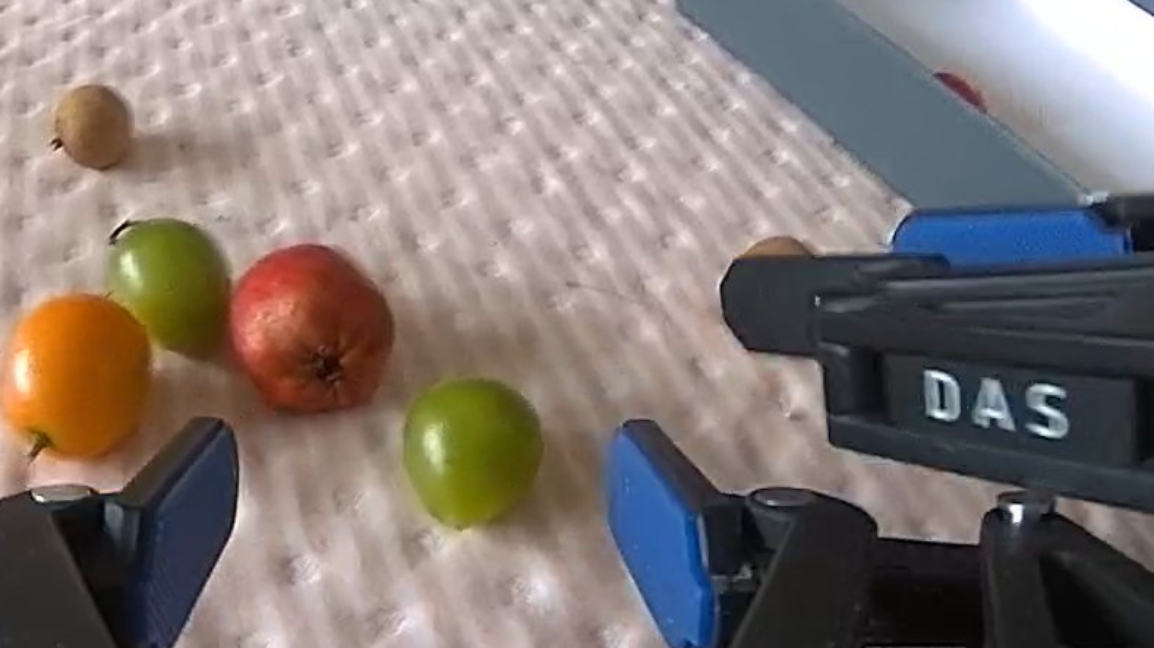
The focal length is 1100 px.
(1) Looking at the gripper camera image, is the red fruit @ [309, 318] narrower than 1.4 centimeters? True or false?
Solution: false
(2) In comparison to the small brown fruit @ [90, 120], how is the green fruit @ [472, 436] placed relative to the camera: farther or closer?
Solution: closer
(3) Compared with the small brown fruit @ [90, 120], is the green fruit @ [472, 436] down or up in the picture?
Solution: down
